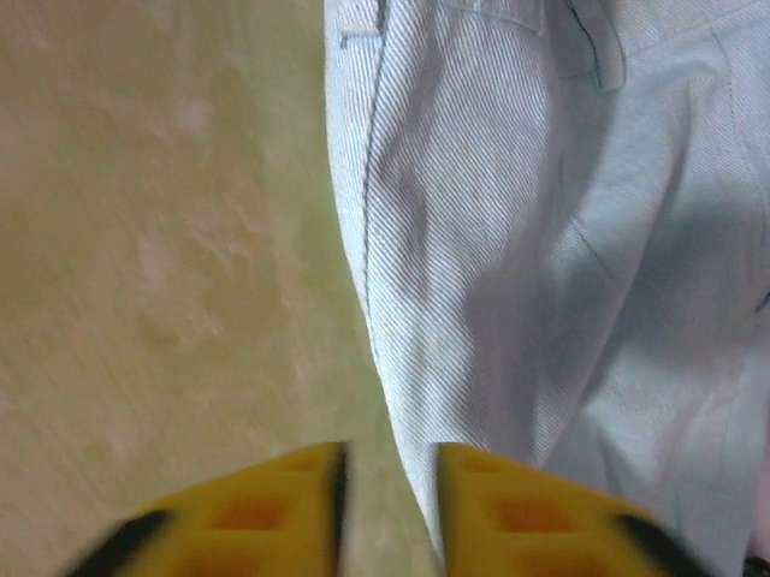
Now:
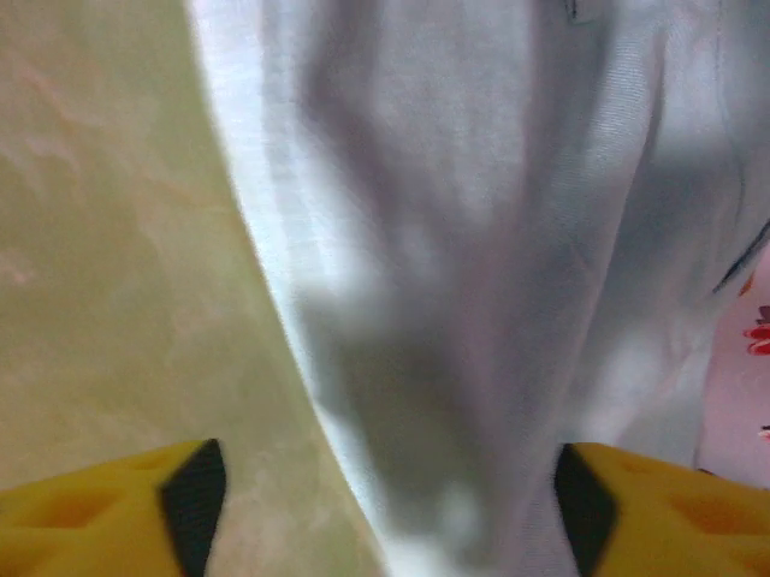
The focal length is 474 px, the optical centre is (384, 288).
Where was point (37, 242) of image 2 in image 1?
[226, 308]
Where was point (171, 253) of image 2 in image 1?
[298, 317]
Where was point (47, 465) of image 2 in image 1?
[214, 460]
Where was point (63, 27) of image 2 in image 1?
[253, 177]
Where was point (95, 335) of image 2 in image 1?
[250, 372]
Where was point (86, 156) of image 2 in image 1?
[256, 254]
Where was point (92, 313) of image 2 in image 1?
[249, 356]
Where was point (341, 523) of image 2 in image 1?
[398, 542]
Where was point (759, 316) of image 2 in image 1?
out of view
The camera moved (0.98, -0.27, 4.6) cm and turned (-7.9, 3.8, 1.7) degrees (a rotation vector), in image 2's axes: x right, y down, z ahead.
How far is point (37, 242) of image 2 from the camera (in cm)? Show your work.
Match in image 1: (226, 308)
Lens distortion: small
Corrected for the turn = (226, 308) rotated by (7.9, -3.8, -1.7) degrees = (189, 247)
Shift in x = 189 - 37 = 152 px
Pixels from centre = 189 - 384 = -195 px
Depth = (focal length * move right - pixels from centre * move ahead) / shift = (474 * 0.98 - (-195) * 4.6) / 152 = (464.52 - (-897)) / 152 = 1361.52 / 152 = 9.0 cm
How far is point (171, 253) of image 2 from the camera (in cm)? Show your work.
Match in image 1: (298, 317)
Lens distortion: small
Corrected for the turn = (298, 317) rotated by (7.9, -3.8, -1.7) degrees = (265, 255)
Shift in x = 265 - 171 = 94 px
Pixels from centre = 265 - 384 = -119 px
Depth = (focal length * move right - pixels from centre * move ahead) / shift = (474 * 0.98 - (-119) * 4.6) / 94 = (464.52 - (-547.4)) / 94 = 1011.92 / 94 = 10.8 cm
